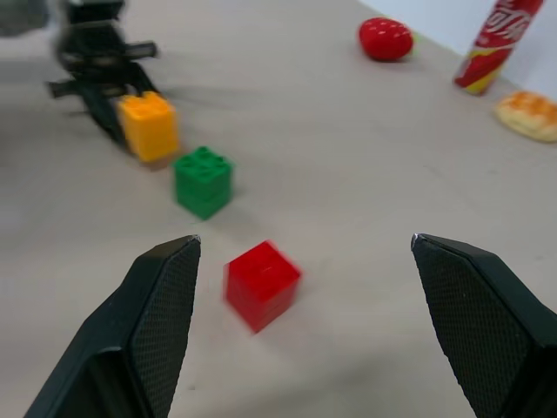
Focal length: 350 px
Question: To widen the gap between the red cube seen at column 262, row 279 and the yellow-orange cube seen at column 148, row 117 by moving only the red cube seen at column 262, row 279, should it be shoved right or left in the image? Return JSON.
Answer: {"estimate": "right"}

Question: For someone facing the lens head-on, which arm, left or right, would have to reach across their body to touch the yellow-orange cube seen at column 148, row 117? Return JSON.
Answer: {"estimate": "left"}

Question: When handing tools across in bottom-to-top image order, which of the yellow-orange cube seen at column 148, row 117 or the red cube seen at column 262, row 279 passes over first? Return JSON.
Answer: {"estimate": "the red cube"}

